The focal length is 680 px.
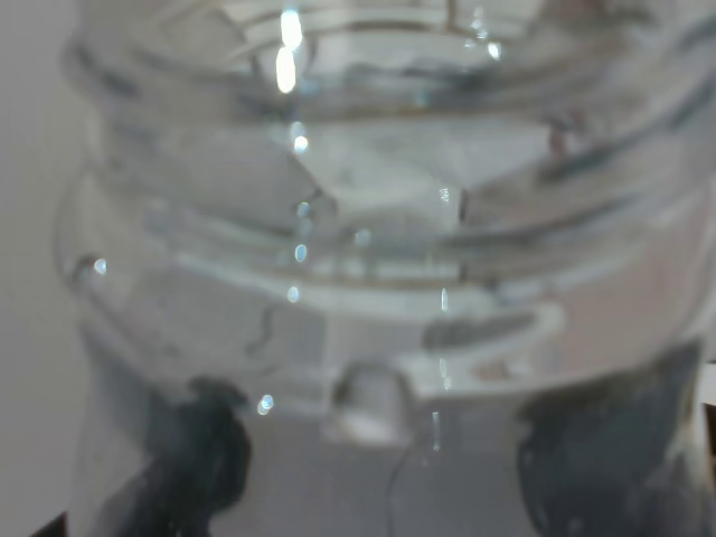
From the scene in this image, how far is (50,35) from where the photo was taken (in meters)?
0.29

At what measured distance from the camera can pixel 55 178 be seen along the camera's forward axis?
28.0 cm

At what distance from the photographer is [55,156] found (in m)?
0.28

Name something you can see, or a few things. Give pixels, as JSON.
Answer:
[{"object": "bottle", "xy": [369, 224]}]

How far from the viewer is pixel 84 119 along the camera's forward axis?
28.8 centimetres
